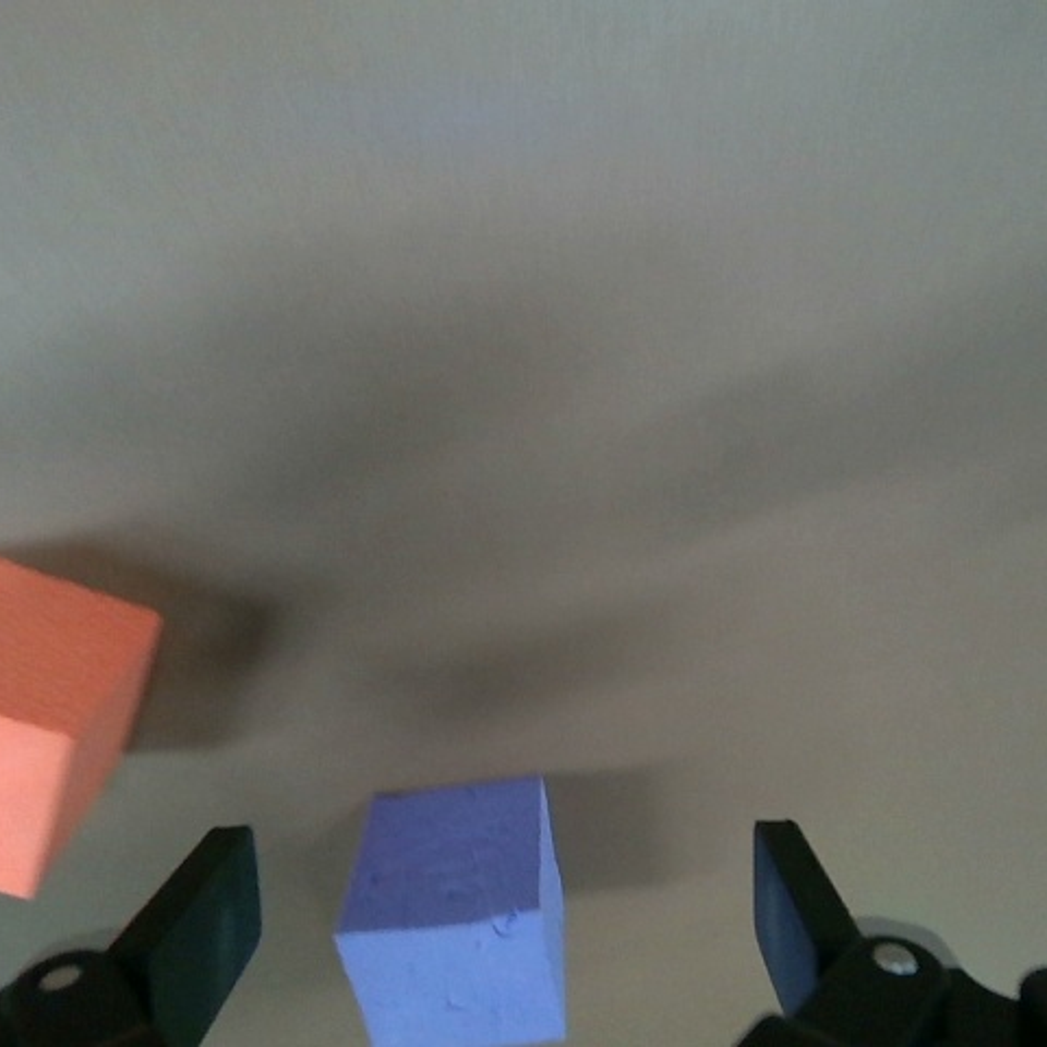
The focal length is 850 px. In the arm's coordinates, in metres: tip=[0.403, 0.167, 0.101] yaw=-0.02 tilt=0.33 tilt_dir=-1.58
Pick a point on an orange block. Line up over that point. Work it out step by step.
Orange block: pixel (3, 675)
Going straight down, the gripper lands at: (522, 571)
Offset right in the picture ≈ -0.139 m
Offset up in the picture ≈ -0.006 m
Picture right, in the arm's axes = (cos(yaw), sin(yaw)) = (cos(-0.02), sin(-0.02)) = (1.000, -0.020)
Picture up, in the arm's axes = (-sin(yaw), cos(yaw)) = (0.020, 1.000)
Move = offset right × picture right + offset up × picture up = -0.139 × (1.000, -0.020) + (-0.006) × (0.020, 1.000) = (-0.139, -0.003) m
Target = tip + move = (0.403, 0.167) + (-0.139, -0.003) = (0.264, 0.164) m
Length of the move = √((-0.139)² + (-0.003)²) = 0.139 m
Already lined up (within 0.02 m)? 0.139 ≥ 0.02, so no
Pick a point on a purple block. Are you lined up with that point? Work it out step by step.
Purple block: pixel (450, 936)
Going straight down, the gripper lands at: (522, 571)
Offset right in the picture ≈ -0.022 m
Offset up in the picture ≈ -0.090 m
Picture right, in the arm's axes = (cos(yaw), sin(yaw)) = (cos(-0.02), sin(-0.02)) = (1.000, -0.020)
Picture up, in the arm's axes = (-sin(yaw), cos(yaw)) = (0.020, 1.000)
Move = offset right × picture right + offset up × picture up = -0.022 × (1.000, -0.020) + (-0.090) × (0.020, 1.000) = (-0.024, -0.090) m
Target = tip + move = (0.403, 0.167) + (-0.024, -0.090) = (0.379, 0.077) m
Length of the move = √((-0.024)² + (-0.090)²) = 0.093 m
Lined up (within 0.02 m)? 0.093 ≥ 0.02, so no
